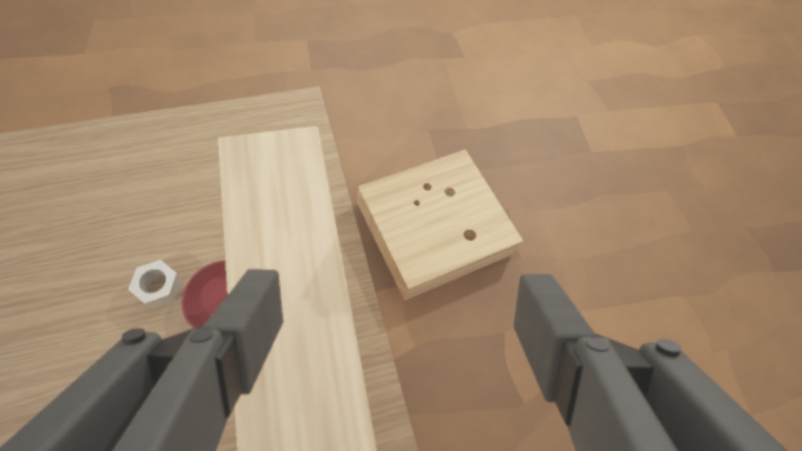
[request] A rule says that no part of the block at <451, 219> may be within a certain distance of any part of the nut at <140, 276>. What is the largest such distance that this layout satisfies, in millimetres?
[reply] 132
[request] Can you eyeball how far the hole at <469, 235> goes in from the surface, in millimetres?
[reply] 10
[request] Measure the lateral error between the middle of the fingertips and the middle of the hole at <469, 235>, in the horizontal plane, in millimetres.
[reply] 110
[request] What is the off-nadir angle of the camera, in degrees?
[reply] 28
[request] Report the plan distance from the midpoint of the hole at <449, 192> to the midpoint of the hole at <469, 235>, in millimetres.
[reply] 36
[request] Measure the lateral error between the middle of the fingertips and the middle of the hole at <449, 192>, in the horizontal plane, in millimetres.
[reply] 135
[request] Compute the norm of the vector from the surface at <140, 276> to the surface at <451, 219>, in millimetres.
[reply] 208
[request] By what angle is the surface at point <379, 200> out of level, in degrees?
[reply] 0
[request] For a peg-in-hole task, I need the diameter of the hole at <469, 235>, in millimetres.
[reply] 9
